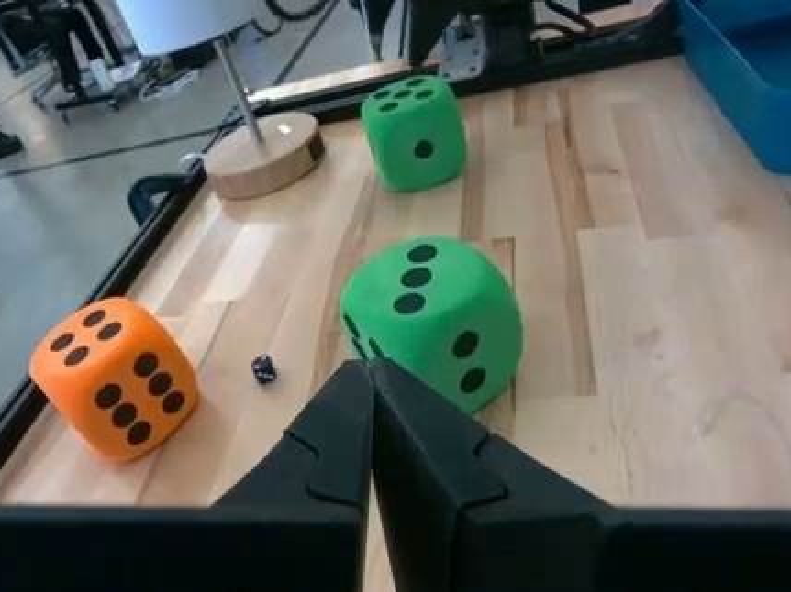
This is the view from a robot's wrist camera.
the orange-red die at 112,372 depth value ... 36 centimetres
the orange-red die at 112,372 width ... 11 centimetres
